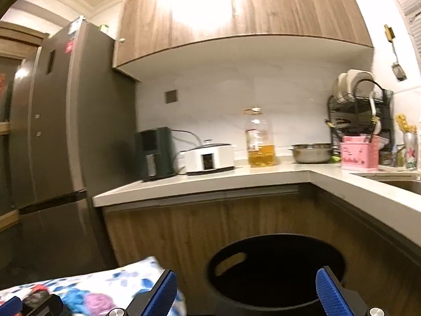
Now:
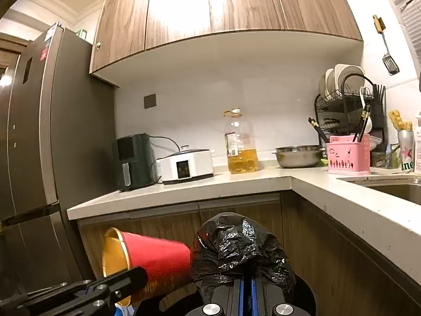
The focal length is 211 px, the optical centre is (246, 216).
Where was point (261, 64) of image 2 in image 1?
[277, 65]
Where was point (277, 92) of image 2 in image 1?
[293, 92]
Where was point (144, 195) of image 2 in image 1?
[173, 184]
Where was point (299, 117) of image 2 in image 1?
[312, 117]
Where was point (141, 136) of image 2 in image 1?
[164, 129]
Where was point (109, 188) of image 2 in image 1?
[130, 177]
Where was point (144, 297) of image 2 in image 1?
moved
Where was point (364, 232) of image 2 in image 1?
[376, 212]
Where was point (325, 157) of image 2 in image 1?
[337, 154]
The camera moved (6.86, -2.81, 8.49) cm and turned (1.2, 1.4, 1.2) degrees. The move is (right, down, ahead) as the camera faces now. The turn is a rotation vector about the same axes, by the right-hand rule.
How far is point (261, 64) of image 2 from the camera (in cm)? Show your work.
Match in image 1: (277, 65)
Lens distortion: too large to triangulate
Depth: about 106.9 cm
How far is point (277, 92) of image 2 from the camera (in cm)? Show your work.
Match in image 1: (293, 92)
Lens distortion: too large to triangulate
Depth: about 112.8 cm
